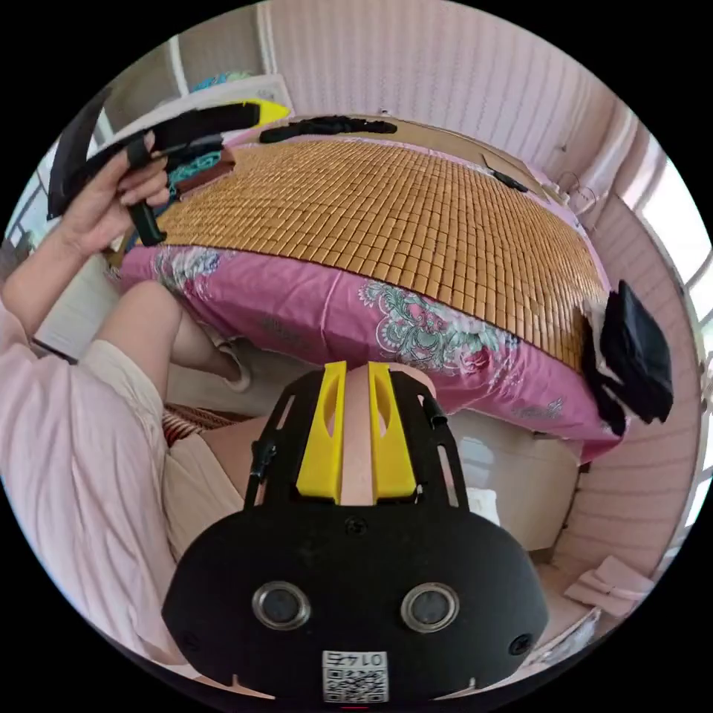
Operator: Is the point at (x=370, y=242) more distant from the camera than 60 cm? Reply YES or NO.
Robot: NO
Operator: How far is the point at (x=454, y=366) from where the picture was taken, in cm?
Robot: 30.4 cm or so.
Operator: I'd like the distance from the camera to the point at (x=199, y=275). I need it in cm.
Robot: It's about 33.1 cm away.
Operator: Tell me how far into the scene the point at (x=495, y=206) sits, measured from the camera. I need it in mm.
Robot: About 425 mm from the camera.
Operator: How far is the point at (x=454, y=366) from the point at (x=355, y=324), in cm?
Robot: I get 16.6 cm.
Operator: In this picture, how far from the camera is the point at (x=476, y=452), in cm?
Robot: 69.7 cm.
